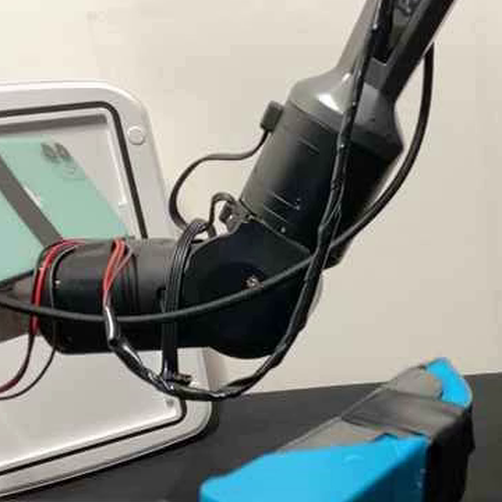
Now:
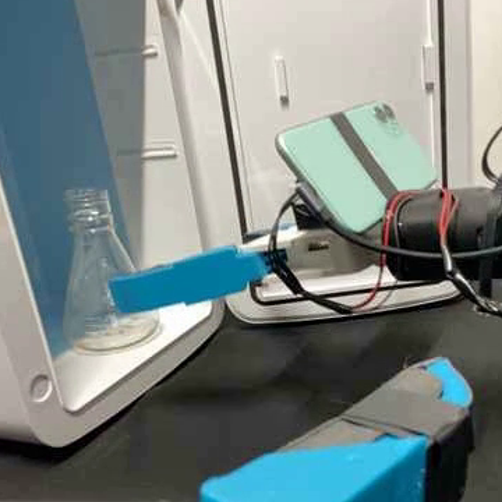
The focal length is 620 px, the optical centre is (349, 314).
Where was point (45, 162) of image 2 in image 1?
out of view
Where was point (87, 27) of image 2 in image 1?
out of view
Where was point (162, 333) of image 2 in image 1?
out of view
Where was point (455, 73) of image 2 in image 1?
[155, 224]
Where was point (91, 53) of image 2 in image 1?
out of view
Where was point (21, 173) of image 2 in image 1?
out of view
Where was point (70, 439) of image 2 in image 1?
out of view
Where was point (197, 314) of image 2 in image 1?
out of view
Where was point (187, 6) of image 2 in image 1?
out of view
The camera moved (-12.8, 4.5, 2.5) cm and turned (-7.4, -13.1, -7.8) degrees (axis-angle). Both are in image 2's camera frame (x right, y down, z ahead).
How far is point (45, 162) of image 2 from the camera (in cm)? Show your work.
Same point in image 1: out of view, so can't triangulate
Estimated depth ≈ 54.4 cm
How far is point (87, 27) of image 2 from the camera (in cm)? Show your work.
Same point in image 1: out of view, so can't triangulate
Estimated depth ≈ 54.9 cm
